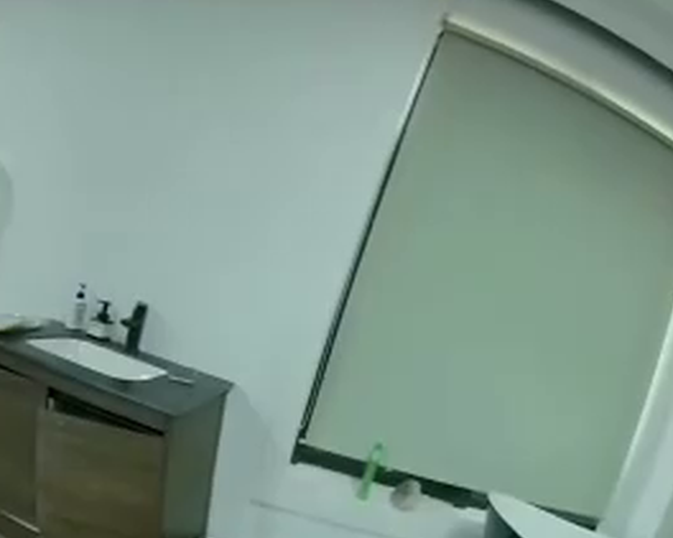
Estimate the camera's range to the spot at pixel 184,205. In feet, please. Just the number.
4.9

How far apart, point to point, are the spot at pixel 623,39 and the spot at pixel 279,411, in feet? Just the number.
7.4

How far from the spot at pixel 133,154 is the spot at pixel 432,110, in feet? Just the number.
4.1

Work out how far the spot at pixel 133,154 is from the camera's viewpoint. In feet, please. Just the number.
5.1

